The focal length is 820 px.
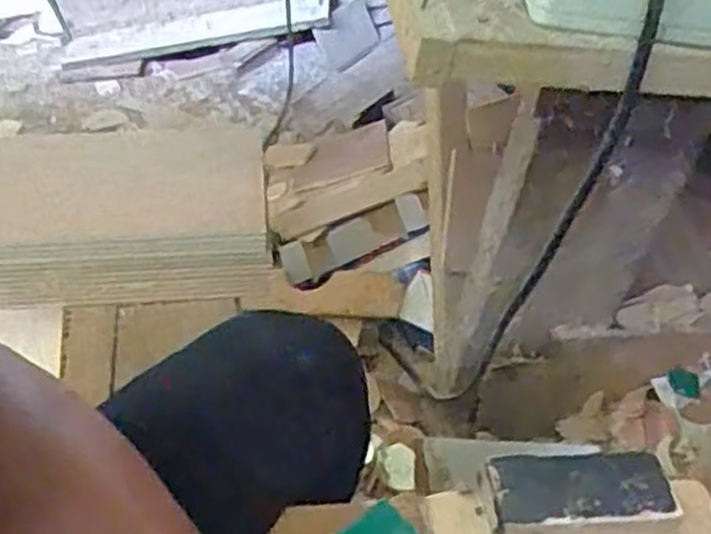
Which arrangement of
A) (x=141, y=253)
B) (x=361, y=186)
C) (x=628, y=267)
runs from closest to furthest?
1. (x=141, y=253)
2. (x=628, y=267)
3. (x=361, y=186)

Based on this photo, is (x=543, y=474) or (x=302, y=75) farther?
(x=302, y=75)

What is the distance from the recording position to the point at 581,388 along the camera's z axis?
76.6 centimetres

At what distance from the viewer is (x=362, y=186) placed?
1.141 metres

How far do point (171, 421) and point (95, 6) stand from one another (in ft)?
4.199

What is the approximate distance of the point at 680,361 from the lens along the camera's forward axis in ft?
2.513

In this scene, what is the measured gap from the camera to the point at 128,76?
1.414 metres

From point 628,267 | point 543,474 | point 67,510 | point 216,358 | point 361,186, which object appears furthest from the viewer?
point 361,186

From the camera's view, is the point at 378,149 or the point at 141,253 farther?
the point at 378,149

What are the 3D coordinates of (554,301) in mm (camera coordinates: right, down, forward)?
(170, 29, 709)

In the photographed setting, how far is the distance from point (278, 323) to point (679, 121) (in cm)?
30.2

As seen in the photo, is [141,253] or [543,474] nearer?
[543,474]

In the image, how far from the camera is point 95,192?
69.0cm

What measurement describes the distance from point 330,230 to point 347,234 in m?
0.025

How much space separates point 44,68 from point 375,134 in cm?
67.9

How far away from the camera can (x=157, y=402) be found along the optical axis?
1.340 feet

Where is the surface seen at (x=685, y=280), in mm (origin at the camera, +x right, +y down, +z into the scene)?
(307, 13, 775)

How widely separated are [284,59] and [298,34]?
0.056 m

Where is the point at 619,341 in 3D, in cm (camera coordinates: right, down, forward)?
(23.6, 6.6, 74.6)

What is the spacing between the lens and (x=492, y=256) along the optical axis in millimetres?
672

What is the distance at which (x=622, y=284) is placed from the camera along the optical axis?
0.706 metres

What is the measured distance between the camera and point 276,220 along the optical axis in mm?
1141

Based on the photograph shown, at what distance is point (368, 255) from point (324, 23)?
0.541m
